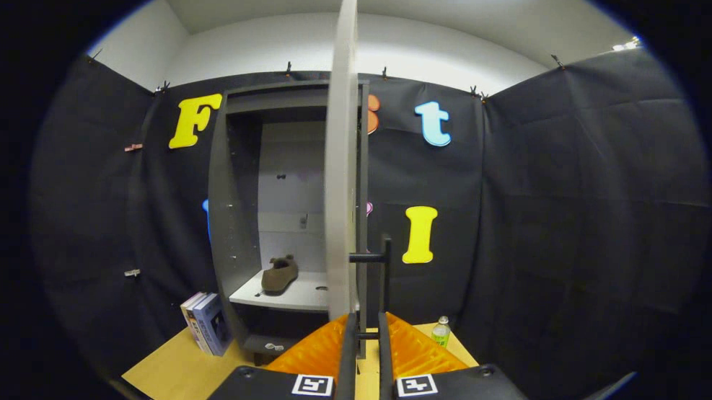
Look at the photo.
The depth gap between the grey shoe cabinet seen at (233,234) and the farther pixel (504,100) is 288mm.
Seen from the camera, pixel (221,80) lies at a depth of 838mm.
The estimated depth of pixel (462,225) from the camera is 1027mm.
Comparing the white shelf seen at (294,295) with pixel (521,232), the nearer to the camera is the white shelf seen at (294,295).
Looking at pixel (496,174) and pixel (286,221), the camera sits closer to pixel (286,221).
